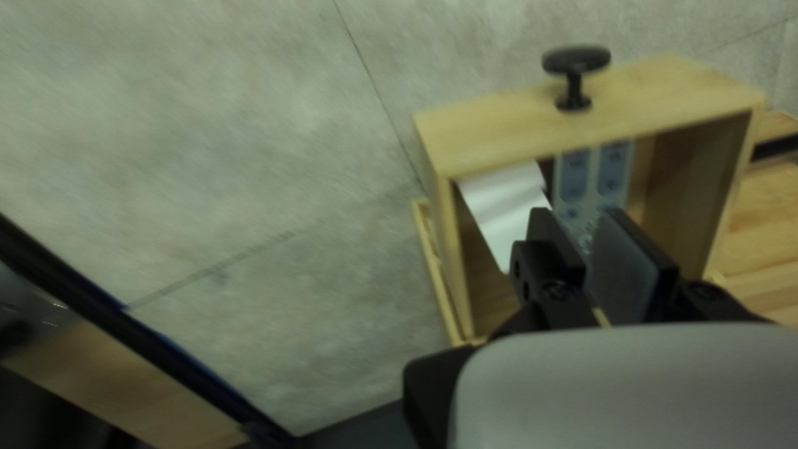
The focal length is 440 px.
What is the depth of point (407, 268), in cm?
44.4
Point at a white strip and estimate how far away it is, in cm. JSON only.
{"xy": [507, 207], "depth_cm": 23.7}
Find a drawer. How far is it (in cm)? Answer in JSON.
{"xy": [574, 124], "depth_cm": 20.8}
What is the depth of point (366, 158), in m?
0.361
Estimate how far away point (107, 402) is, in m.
0.510
